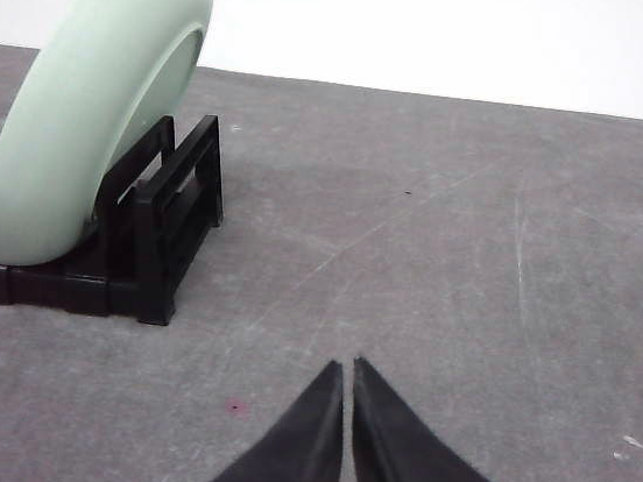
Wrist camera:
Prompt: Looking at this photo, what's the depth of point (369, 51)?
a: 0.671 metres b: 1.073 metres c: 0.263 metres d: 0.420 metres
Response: a: 0.671 metres

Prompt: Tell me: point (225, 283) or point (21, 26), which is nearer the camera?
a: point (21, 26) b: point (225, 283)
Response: b: point (225, 283)

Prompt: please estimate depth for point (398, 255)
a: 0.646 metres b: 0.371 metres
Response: b: 0.371 metres

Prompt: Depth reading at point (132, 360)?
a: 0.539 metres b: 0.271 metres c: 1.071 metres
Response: b: 0.271 metres

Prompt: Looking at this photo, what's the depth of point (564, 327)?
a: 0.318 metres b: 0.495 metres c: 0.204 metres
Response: a: 0.318 metres

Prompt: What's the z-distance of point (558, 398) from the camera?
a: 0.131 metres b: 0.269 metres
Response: b: 0.269 metres

